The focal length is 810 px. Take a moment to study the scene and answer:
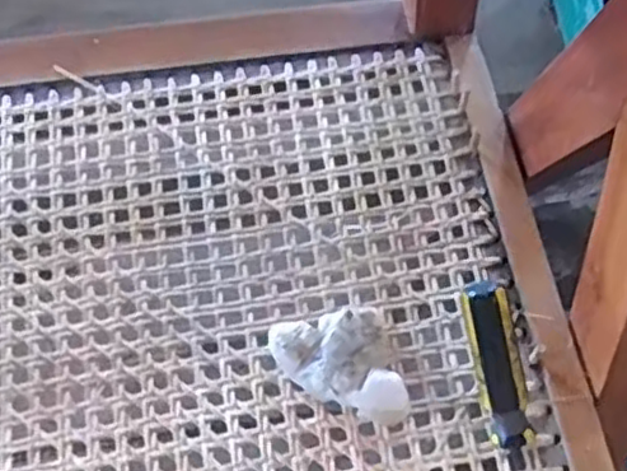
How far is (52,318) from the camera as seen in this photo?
1.505 ft

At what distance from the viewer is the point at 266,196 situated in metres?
0.492

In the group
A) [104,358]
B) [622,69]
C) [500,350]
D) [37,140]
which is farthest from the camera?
[37,140]

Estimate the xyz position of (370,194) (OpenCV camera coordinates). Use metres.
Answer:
(0.035, -0.025, 0.492)

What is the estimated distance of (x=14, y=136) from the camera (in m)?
0.513

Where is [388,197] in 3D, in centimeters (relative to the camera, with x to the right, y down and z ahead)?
(4.6, -2.3, 49.1)

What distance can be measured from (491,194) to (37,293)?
0.273 metres

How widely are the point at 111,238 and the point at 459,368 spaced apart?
216mm

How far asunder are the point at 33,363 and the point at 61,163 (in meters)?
0.127

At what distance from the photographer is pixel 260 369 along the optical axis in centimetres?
44.4

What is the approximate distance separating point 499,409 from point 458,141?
0.587 feet

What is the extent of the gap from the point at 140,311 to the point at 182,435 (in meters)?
0.076

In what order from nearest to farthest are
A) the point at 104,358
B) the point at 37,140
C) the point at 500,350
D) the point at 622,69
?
1. the point at 622,69
2. the point at 500,350
3. the point at 104,358
4. the point at 37,140

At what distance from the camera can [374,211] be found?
19.22 inches

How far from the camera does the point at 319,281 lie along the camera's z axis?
0.468 metres

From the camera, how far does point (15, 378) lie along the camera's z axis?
0.443 m

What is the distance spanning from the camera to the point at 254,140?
51.2 cm

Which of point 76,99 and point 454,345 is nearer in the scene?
point 454,345

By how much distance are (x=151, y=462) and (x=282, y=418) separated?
0.072 metres

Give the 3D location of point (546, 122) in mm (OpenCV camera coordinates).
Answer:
(131, -63, 454)

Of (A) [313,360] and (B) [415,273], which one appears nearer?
(A) [313,360]

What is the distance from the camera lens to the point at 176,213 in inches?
19.23

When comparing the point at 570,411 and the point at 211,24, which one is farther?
the point at 211,24
